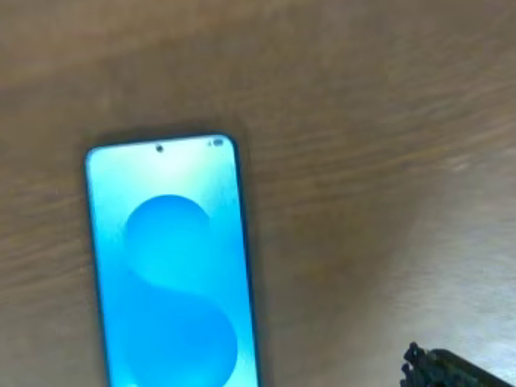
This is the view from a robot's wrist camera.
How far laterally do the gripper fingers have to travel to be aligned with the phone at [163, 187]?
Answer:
left by 1.7 cm
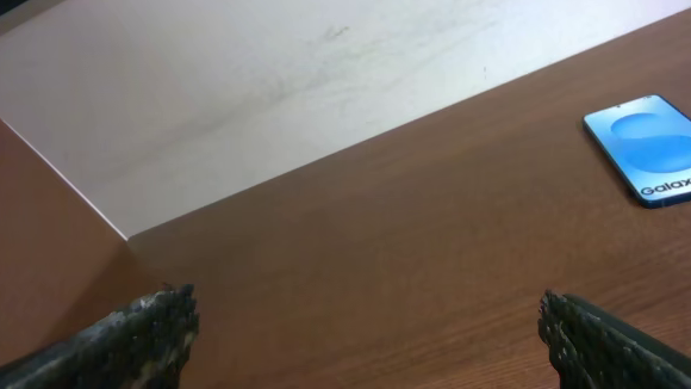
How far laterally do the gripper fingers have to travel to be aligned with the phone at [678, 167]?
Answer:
right by 24.5 cm
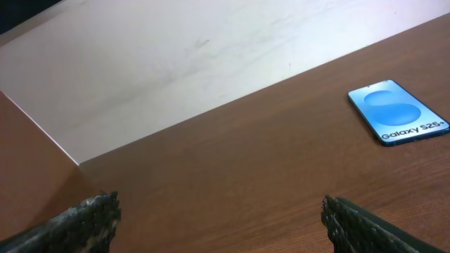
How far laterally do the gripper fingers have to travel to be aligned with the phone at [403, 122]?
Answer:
right by 24.5 cm
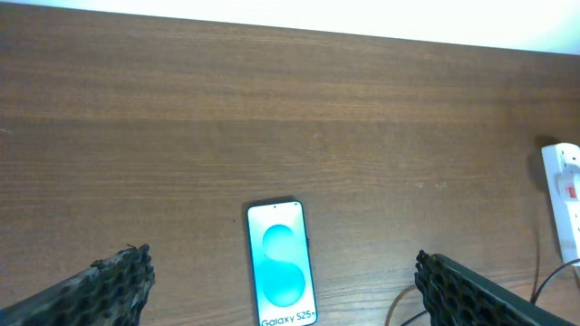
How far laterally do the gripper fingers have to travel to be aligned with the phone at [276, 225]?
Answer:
left by 1.7 cm
